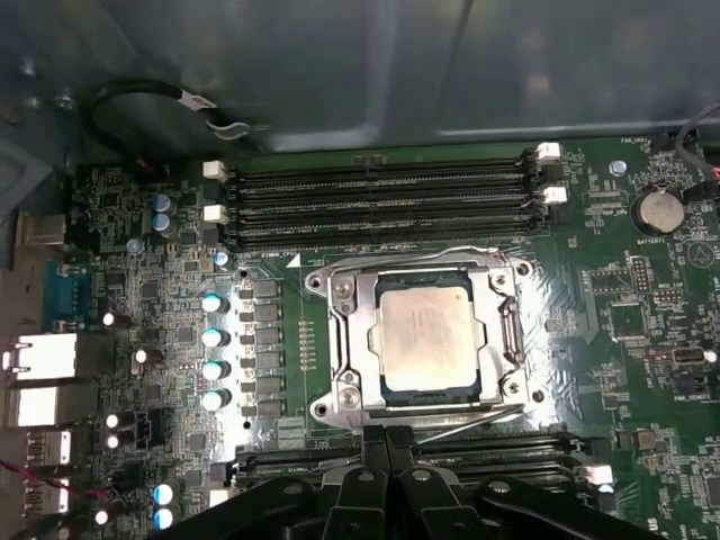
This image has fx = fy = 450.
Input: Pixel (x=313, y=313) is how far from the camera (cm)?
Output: Relative to the camera, pixel (x=313, y=313) sits at a depth of 19.9 cm.
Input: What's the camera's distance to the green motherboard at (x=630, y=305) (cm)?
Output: The depth of the green motherboard at (x=630, y=305) is 20.1 cm.
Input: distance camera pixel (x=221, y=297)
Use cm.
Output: Pixel (x=221, y=297) sits 19.5 cm from the camera.
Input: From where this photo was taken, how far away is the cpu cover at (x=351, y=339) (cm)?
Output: The cpu cover at (x=351, y=339) lies at roughly 19.2 cm from the camera.
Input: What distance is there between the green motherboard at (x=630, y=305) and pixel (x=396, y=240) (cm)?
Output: A straight line from the green motherboard at (x=630, y=305) to pixel (x=396, y=240) would be 11.0 cm long.
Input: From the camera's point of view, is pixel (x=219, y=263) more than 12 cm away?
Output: yes
